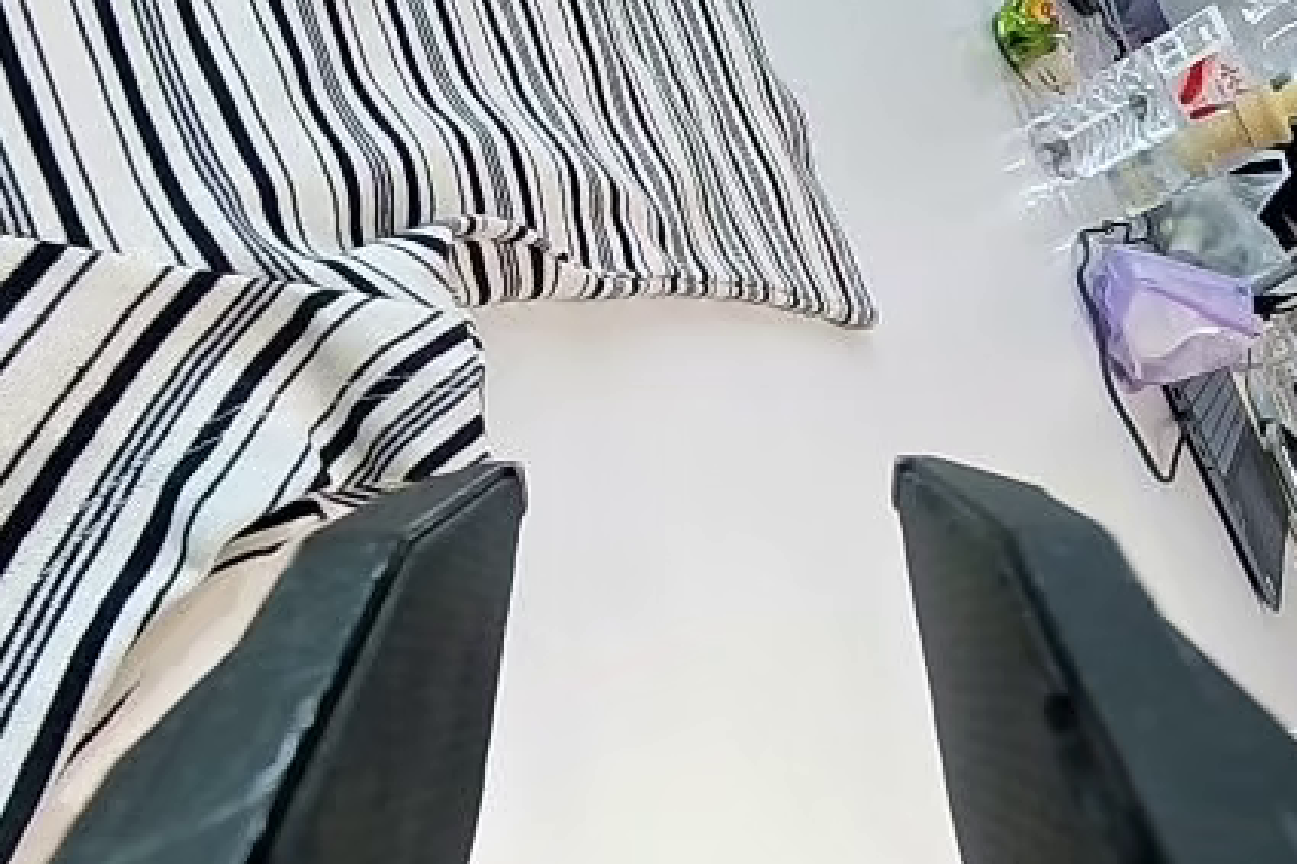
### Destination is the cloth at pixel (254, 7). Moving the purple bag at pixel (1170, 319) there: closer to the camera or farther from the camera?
closer

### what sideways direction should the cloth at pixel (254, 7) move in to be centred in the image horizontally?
right

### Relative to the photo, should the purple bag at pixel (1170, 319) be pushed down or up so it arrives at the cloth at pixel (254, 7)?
up

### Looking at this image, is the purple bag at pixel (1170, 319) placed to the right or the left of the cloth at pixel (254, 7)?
right

